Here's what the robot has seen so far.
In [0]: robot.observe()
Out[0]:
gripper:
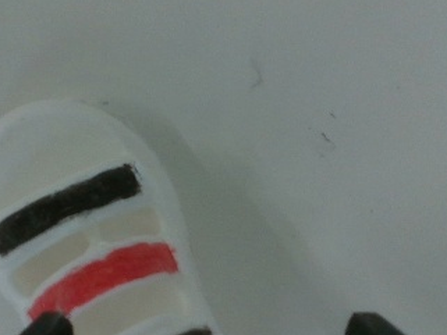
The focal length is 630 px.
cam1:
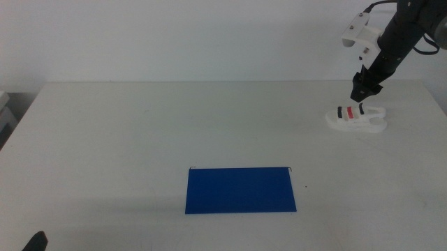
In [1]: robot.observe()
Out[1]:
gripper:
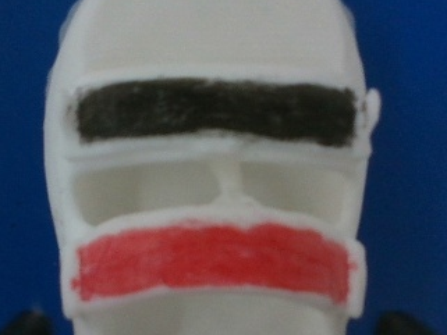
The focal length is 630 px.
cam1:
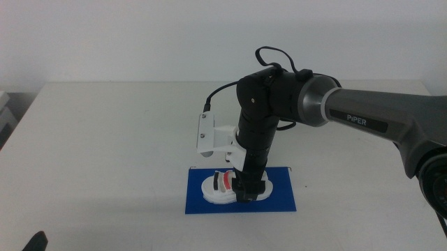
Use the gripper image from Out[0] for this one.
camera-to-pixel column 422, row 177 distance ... 22.5 centimeters.
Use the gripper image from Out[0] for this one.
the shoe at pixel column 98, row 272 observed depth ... 17.1 centimeters.
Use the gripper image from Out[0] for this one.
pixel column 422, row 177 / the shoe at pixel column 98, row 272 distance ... 11.9 centimeters.
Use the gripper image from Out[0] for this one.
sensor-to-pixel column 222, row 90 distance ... 20.3 centimeters.
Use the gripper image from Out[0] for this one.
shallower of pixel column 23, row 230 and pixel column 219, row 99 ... Pixel column 23, row 230.
